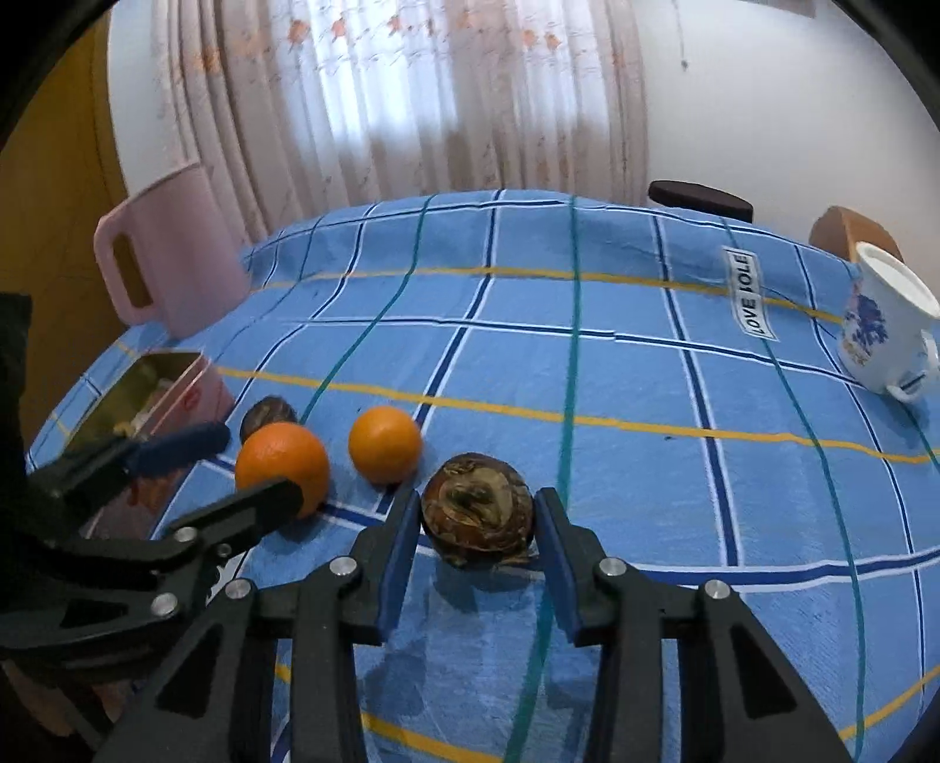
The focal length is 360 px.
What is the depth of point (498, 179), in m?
1.196
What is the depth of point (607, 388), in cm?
19.1
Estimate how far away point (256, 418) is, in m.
0.178
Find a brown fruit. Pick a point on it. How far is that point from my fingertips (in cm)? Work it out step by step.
Where the fingertips would meet: pixel (477, 502), depth ~ 12.9 cm
Brown fruit: pixel (477, 514), depth ~ 10.7 cm
Ahead = object depth - fingertip depth = 10.7 - 12.9 = -2.2 cm
Right of the fingertips ~ 0.0 cm
Down from the fingertips ~ -0.3 cm
Total distance = sqrt(ahead**2 + right**2 + down**2) = sqrt((-2.2)**2 + 0.0**2 + (-0.3)**2) = 2.2 cm
